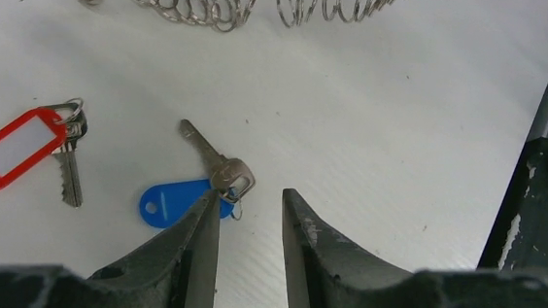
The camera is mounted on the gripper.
> Reading the scene right to left like a line of text, which comes first, the key at (214,163) or the red tag at (12,149)?
The key.
> If a tape measure were stretched from the key at (214,163) to the red tag at (12,149), which way would it unroll in the image, right or left?
Left.
> If the blue tag at (164,204) were pushed a little toward the right edge of the frame, would it get farther from the centre?
No.
> Suppose the arm on whichever side of the frame is closer handles the blue tag at (164,204). Is that the right-side arm?
No.
